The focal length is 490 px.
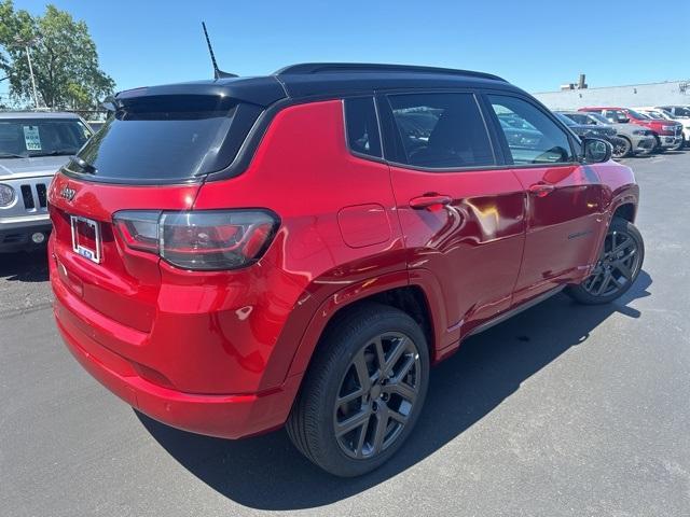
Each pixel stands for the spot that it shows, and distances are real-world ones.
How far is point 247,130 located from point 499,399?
7.34 ft

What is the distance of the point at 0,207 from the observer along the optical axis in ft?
16.0

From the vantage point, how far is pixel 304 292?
6.30 feet

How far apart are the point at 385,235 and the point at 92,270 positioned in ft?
4.29

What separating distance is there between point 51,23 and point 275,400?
204 ft

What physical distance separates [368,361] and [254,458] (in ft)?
2.72

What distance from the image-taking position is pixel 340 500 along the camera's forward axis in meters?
2.29

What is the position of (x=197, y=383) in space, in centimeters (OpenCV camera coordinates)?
(-56, 48, 189)

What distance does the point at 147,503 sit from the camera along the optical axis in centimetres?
225

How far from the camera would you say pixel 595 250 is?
393 cm

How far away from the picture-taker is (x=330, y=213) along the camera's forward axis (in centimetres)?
200

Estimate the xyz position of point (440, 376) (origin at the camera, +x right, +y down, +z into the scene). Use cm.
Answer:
(65, 80, 335)

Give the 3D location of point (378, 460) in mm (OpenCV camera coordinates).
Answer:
(169, 1007, 2457)

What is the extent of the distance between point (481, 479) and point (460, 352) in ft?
4.46

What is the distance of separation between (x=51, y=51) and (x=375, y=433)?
61.5 metres

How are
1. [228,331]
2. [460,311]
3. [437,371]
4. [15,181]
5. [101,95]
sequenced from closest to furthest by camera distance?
[228,331], [460,311], [437,371], [15,181], [101,95]

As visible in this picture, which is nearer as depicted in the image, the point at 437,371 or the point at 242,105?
the point at 242,105

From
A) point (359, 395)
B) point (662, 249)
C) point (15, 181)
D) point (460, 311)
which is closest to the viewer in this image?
point (359, 395)

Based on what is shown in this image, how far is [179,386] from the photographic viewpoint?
191 cm

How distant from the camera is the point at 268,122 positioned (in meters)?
1.98

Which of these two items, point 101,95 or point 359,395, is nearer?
point 359,395

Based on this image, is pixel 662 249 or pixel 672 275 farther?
pixel 662 249

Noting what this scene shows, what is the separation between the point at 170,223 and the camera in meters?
1.79
